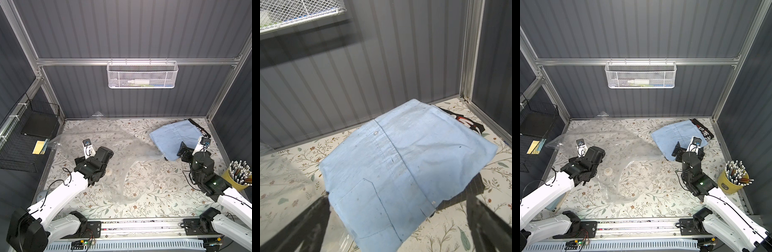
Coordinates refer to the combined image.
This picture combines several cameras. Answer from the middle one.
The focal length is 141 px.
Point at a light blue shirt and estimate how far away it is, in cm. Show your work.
Location: (399, 161)
Edge pixels: (342, 220), (455, 119)
Size in pixels = sqrt((455 - 342)**2 + (220 - 119)**2) = 152 px
True size ~ 25.2 cm
Depth = focal length * true size / size in pixels = 141 * 25.2 / 152 = 23.4 cm
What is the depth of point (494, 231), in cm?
6.8
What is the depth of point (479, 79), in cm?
55.0
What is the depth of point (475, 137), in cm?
23.6
